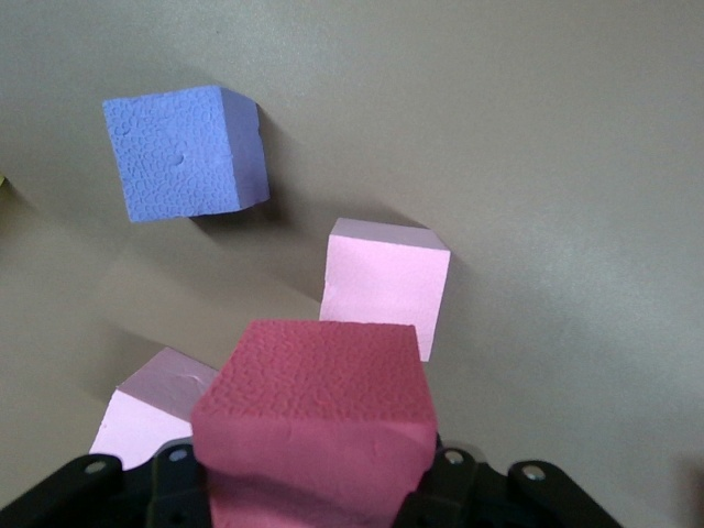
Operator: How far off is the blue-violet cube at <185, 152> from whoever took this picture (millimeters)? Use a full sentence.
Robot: The blue-violet cube at <185, 152> lies at roughly 204 millimeters from the camera.
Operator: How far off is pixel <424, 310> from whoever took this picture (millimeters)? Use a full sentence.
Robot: Pixel <424, 310> lies at roughly 215 millimeters from the camera.
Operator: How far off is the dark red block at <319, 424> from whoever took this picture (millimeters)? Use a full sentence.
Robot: The dark red block at <319, 424> lies at roughly 99 millimeters from the camera.
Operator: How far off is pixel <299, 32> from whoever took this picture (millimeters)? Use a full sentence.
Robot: Pixel <299, 32> lies at roughly 244 millimeters from the camera.
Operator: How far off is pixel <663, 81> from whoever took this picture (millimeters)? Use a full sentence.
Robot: Pixel <663, 81> lies at roughly 241 millimeters from the camera.
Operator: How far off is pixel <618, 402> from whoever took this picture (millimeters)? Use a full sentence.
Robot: Pixel <618, 402> lies at roughly 288 millimeters from the camera.
